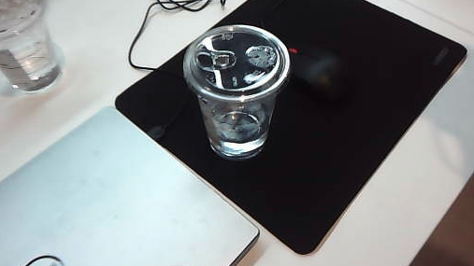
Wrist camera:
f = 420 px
### If the coffee cup is struck on the side facing toward the laptop, which way does it get knocked from the camera's view, left or right?
right

### Pushing it toward the image centre, which direction does the laptop go: left or right?
right

### In top-left-origin pixel coordinates, is the y of the laptop minus the y of the coffee cup negative or positive?
positive

